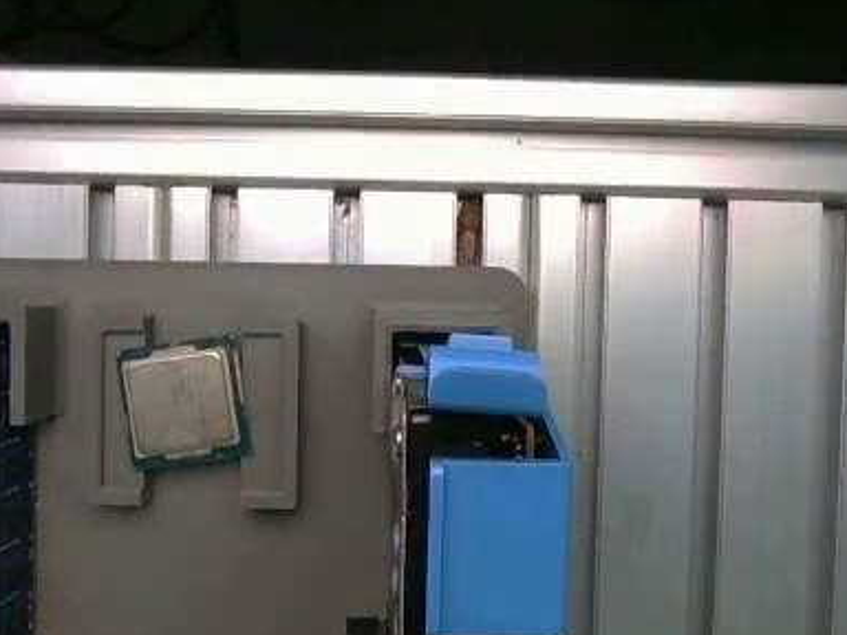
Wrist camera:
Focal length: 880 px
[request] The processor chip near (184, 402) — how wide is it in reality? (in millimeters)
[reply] 35 mm
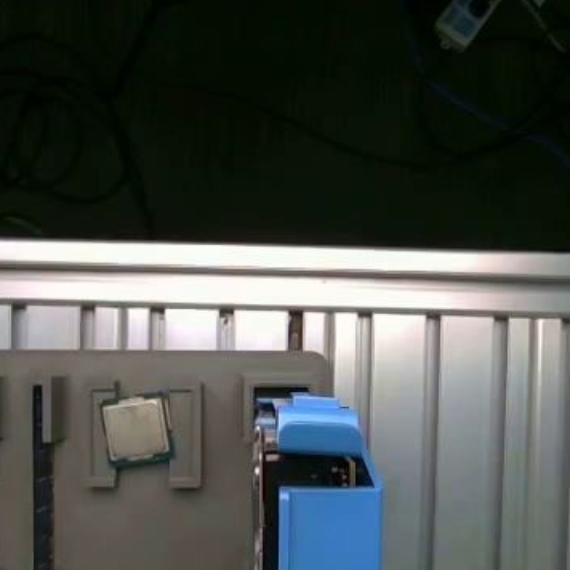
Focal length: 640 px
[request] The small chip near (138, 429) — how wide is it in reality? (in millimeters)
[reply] 35 mm
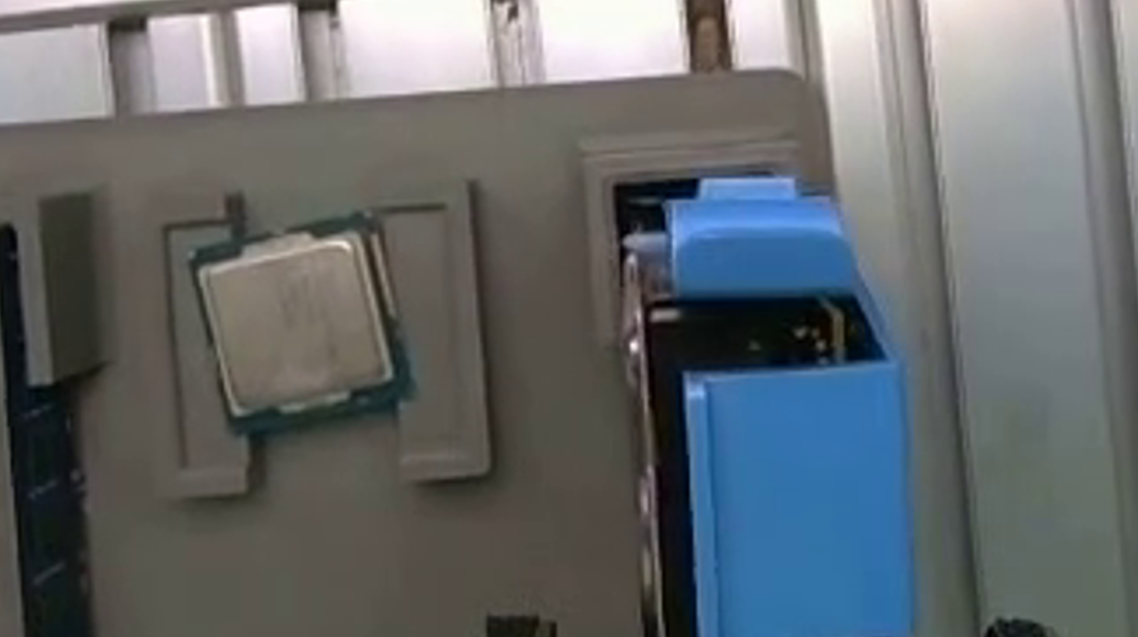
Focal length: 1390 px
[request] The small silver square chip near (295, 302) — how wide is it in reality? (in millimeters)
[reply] 33 mm
